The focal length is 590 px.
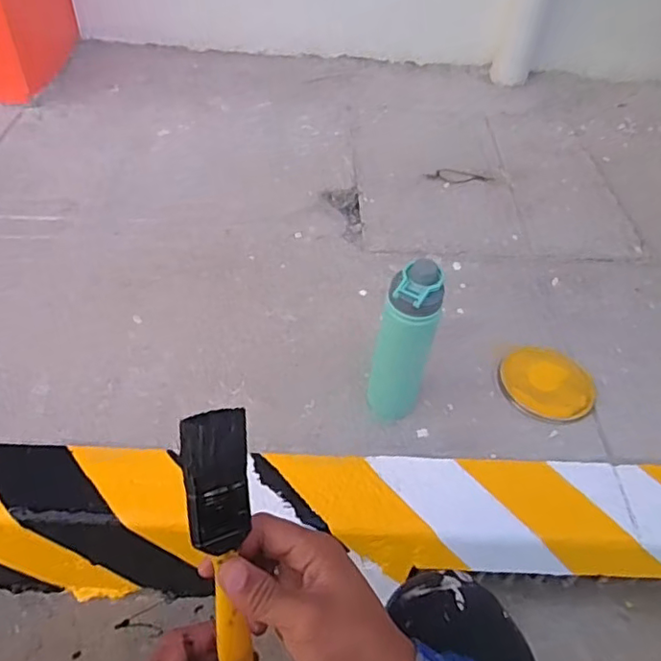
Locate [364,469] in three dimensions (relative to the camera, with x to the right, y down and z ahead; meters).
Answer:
(0.047, 0.196, 0.828)

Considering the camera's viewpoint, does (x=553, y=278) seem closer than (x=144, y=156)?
Yes

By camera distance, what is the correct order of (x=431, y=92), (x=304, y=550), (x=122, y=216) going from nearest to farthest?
(x=304, y=550)
(x=122, y=216)
(x=431, y=92)

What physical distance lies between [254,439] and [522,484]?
38.5cm

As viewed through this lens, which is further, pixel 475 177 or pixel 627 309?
pixel 475 177

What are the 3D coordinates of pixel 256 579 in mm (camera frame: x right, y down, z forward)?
(-44, 148, 347)

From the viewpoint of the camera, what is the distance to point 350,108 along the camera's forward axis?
1.58 m

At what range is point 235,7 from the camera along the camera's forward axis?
5.575ft

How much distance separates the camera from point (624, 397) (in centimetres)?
94.7

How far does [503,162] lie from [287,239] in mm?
603

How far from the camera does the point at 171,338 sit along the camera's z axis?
975mm

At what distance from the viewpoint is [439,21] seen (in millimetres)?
1707

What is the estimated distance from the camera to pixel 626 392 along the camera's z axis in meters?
0.96

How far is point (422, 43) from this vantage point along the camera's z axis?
175.9cm

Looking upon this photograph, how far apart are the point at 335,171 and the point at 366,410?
2.250ft

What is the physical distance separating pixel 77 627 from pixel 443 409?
0.64 m

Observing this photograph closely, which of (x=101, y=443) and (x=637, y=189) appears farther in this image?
(x=637, y=189)

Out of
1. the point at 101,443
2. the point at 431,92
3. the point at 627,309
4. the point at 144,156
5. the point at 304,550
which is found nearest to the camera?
the point at 304,550

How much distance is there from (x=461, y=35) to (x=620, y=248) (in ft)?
2.90

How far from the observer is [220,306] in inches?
40.54

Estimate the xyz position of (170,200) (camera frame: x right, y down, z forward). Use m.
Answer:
(-0.349, -0.284, 1.278)

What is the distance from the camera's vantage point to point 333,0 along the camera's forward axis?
169.3 cm

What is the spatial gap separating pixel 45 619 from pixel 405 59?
1.69m
